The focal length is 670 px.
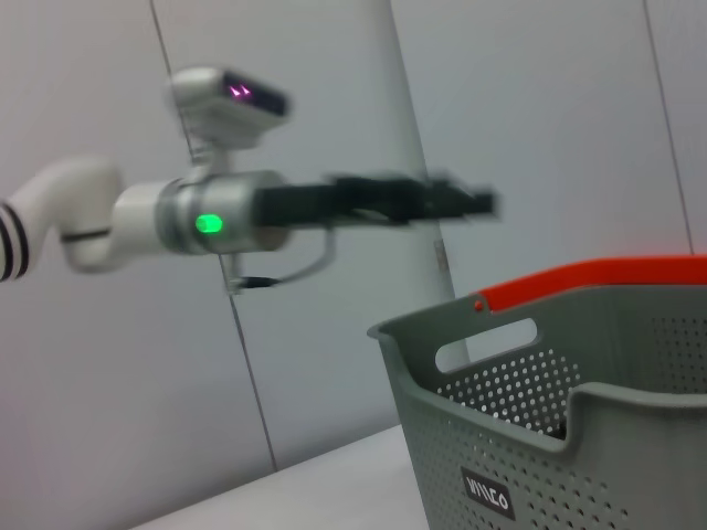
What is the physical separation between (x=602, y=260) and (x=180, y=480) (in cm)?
55.5

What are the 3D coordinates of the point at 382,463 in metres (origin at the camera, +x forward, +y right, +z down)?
(0.793, 0.027, 0.230)

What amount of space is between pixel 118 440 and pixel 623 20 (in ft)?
2.269

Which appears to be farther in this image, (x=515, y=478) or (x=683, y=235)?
(x=683, y=235)

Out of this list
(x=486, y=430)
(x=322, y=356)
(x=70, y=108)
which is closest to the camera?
(x=486, y=430)

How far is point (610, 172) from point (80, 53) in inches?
23.14

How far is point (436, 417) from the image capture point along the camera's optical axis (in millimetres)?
476

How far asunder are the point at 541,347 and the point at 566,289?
0.061 metres

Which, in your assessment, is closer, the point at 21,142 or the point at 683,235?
the point at 683,235

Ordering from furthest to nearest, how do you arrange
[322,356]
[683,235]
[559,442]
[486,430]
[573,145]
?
[322,356], [573,145], [683,235], [486,430], [559,442]

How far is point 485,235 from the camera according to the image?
0.826 meters

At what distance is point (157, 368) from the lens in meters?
0.811

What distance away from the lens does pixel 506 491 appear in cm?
41.1

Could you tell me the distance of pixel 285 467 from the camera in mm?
874

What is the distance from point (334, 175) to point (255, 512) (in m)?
0.424

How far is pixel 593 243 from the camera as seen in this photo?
66.6 cm

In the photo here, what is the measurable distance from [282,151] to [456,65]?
240 millimetres

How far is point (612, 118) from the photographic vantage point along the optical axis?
608 mm

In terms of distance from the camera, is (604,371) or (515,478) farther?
(604,371)

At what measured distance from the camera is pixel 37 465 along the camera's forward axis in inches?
30.00

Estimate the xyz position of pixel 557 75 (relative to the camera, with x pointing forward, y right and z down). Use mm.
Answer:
(656, 192, -188)

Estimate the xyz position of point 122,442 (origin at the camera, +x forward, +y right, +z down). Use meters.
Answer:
(0.797, -0.281, 0.205)

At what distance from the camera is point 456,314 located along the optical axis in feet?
2.016
